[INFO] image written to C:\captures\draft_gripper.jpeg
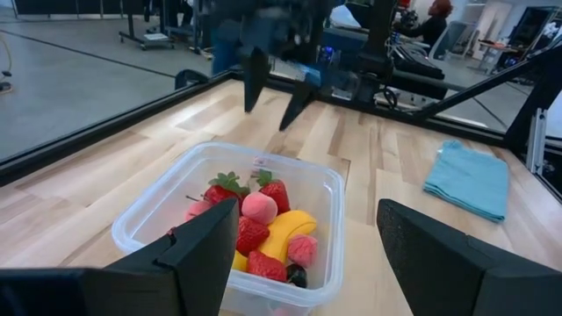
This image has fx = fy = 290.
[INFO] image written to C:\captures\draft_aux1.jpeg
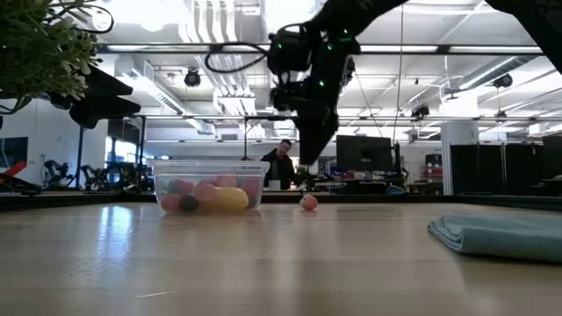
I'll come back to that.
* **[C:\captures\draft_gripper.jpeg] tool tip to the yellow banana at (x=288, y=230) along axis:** 6.3 inches
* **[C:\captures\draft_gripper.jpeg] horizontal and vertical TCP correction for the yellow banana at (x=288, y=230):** Left 0.2 inches / down 4.6 inches
